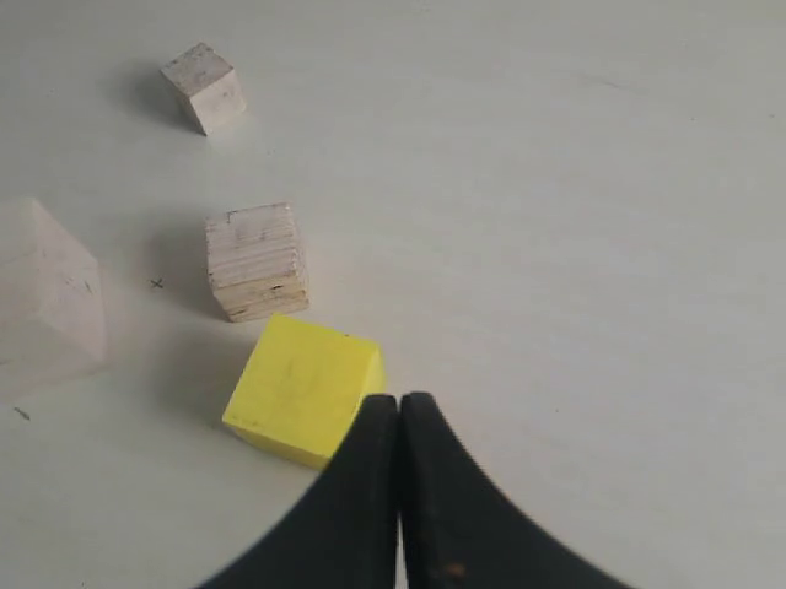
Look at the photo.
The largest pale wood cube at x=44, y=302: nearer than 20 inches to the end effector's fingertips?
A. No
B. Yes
B
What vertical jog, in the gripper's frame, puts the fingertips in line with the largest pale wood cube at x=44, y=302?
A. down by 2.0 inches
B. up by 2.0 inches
A
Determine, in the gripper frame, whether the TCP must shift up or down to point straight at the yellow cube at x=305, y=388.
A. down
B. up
A
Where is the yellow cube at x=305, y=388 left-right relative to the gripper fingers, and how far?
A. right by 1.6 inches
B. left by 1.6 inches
B
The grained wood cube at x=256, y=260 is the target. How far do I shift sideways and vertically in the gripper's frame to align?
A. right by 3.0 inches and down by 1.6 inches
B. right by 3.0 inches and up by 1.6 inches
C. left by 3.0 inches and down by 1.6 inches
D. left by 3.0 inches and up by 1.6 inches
C
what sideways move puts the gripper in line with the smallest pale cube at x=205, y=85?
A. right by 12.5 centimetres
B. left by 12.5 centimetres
B
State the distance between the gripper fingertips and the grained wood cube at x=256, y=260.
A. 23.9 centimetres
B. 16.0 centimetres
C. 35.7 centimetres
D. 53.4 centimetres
A
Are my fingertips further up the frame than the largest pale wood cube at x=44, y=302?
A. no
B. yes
A
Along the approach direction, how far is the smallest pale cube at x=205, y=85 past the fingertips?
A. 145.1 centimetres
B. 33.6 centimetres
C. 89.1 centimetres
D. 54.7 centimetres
B
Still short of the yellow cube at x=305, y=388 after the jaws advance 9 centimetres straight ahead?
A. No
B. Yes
B
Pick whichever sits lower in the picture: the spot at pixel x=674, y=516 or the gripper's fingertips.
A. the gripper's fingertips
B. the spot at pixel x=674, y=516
B
